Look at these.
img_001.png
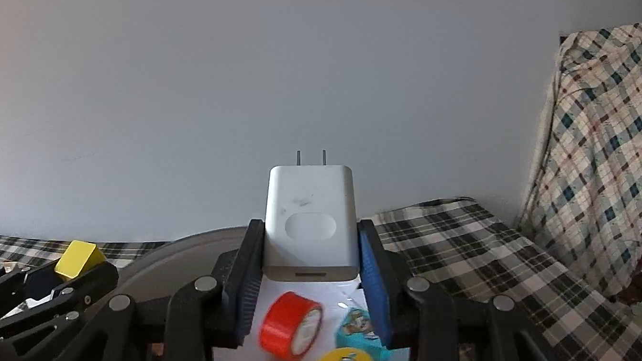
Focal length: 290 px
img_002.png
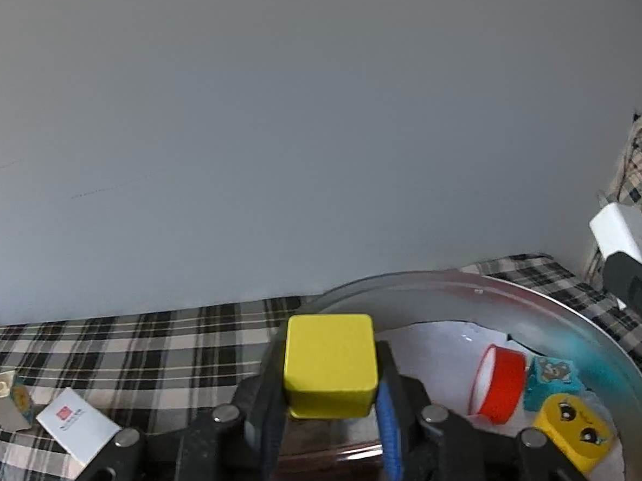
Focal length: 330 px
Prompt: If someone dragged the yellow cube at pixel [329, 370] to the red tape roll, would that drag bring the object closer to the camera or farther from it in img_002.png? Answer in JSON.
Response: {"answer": "farther"}

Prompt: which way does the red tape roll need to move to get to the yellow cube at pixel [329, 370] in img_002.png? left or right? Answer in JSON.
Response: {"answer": "left"}

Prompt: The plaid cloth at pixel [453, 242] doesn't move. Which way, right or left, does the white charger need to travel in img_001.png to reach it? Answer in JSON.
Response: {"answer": "right"}

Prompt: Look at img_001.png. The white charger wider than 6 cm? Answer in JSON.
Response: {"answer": false}

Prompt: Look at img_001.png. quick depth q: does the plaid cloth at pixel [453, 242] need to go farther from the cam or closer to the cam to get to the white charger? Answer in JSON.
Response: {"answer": "closer"}

